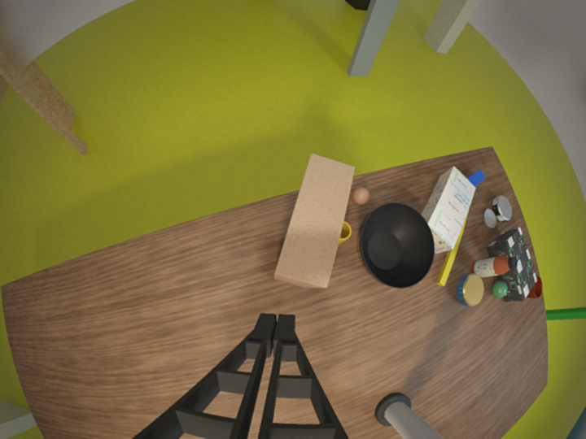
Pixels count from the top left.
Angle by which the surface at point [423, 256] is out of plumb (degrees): 26
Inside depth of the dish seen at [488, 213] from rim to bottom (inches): 0.3
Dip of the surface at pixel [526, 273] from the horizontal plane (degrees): 0
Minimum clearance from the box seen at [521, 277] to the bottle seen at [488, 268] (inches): 2.2
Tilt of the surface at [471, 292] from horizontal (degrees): 0
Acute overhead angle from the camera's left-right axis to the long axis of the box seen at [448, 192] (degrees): 51
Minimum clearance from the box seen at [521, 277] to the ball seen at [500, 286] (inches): 0.3
